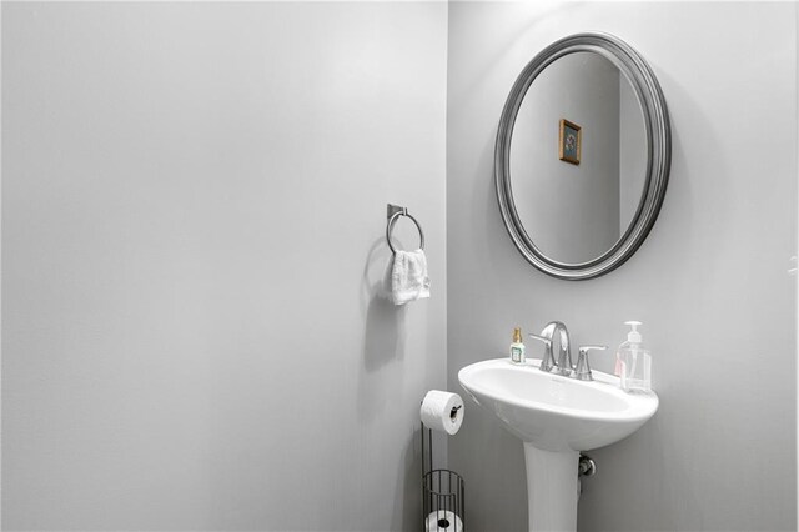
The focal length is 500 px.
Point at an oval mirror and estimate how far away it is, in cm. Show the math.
Pixel: (582, 156)
Endpoints: (569, 279), (597, 34)
Span in pixels = sqrt((597 - 569)^2 + (279 - 34)^2) = 247 px
True span ≈ 72.7 cm
Distance from the camera = focal length * true span / span in pixels = 500 * 72.7 / 247 = 147.2 cm
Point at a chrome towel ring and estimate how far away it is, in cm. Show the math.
Pixel: (393, 219)
Endpoints: (388, 204), (422, 249)
Span in pixels = sqrt((422 - 388)^2 + (249 - 204)^2) = 56 px
True span ≈ 17.7 cm
Distance from the camera = focal length * true span / span in pixels = 500 * 17.7 / 56 = 158.0 cm
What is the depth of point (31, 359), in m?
0.91
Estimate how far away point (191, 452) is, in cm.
110.5
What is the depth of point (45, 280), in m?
0.92
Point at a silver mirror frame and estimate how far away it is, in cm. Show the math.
Pixel: (652, 170)
Endpoints: (569, 280), (609, 35)
Span in pixels = sqrt((609 - 569)^2 + (280 - 35)^2) = 248 px
True span ≈ 68.2 cm
Distance from the camera = focal length * true span / span in pixels = 500 * 68.2 / 248 = 137.5 cm
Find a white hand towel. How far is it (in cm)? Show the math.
Pixel: (408, 277)
Endpoints: (406, 302), (412, 251)
Span in pixels = sqrt((412 - 406)^2 + (302 - 251)^2) = 51 px
True span ≈ 15.5 cm
Distance from the camera = focal length * true span / span in pixels = 500 * 15.5 / 51 = 152.0 cm
